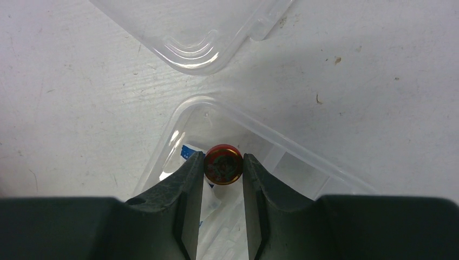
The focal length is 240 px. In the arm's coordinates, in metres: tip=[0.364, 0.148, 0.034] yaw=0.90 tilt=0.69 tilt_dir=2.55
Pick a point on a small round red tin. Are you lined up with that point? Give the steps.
Small round red tin: at (223, 165)
Where the gripper would land if lowered straight down: (222, 158)
Offset right in the picture ≈ 0.001 m
Offset up in the picture ≈ -0.003 m
Picture right, in the arm's axes = (cos(yaw), sin(yaw)) = (cos(0.90), sin(0.90)) = (0.622, 0.783)
Picture up, in the arm's axes = (-sin(yaw), cos(yaw)) = (-0.783, 0.622)
Move = offset right × picture right + offset up × picture up = 0.001 × (0.622, 0.783) + (-0.003) × (-0.783, 0.622) = (0.003, -0.001) m
Target = tip + move = (0.364, 0.148) + (0.003, -0.001) = (0.367, 0.147) m
Length of the move = √(0.003² + (-0.001)²) = 0.003 m
Lined up (within 0.02 m)? 0.003 < 0.02, so yes
